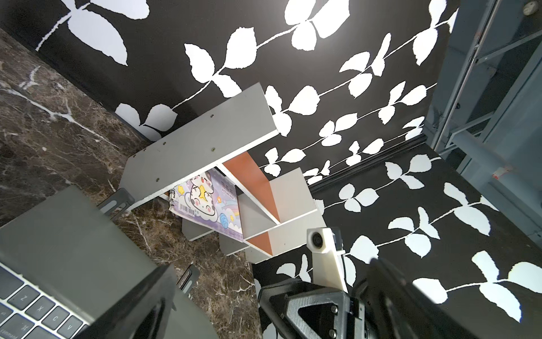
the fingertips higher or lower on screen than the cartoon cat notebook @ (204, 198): Lower.
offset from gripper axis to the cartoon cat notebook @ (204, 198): Left 15.0 centimeters and down 18.9 centimeters.
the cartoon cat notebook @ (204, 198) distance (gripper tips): 39.6 centimeters.
